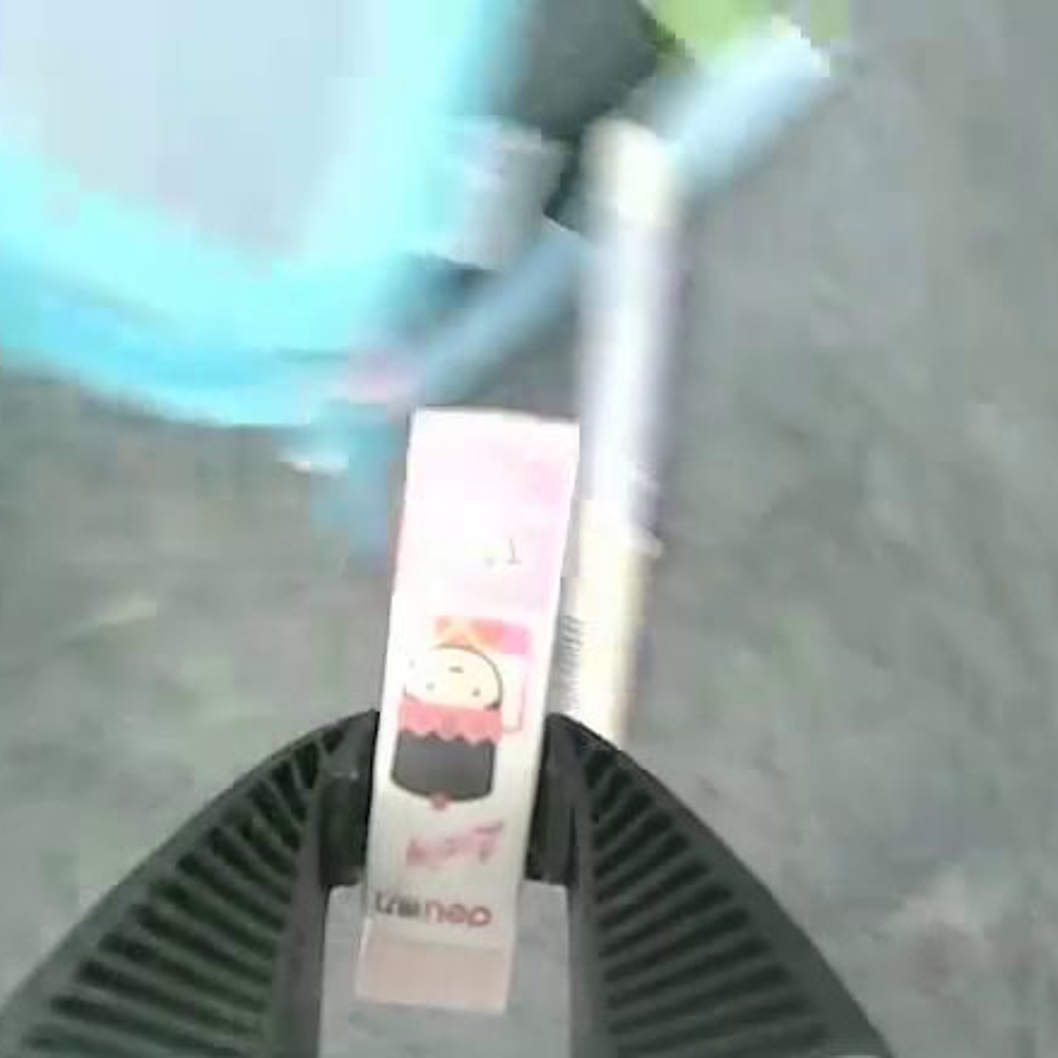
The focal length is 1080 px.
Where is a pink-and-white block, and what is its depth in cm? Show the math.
Position in the image: (460, 604)
Endpoints: (433, 1005), (497, 412)
Apparent span = sqrt((497 - 433)^2 + (1005 - 412)^2) = 596 px
Real span: about 6.7 cm
Distance = focal length * real span / apparent span = 1080 * 6.7 / 596 = 12.1 cm
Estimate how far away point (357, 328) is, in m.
0.230
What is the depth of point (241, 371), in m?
0.231
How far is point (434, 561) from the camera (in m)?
0.115
